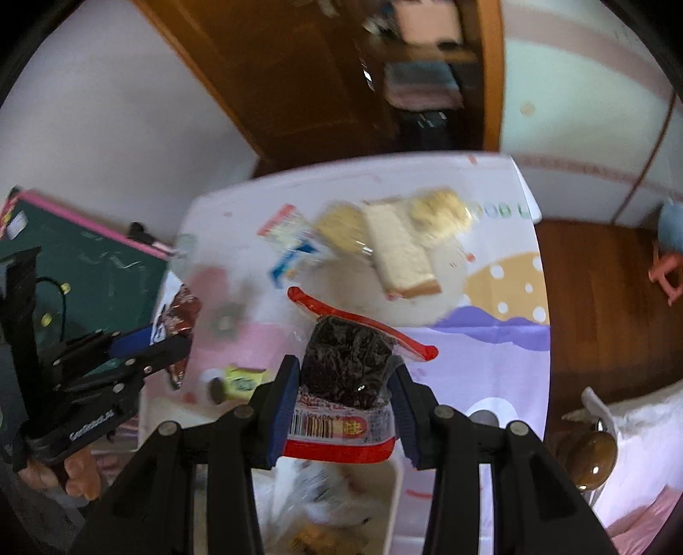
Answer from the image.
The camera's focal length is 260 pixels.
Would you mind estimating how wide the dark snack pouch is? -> 3.8 centimeters
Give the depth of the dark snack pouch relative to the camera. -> 11.0 centimeters
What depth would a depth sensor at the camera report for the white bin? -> 16.0 centimeters
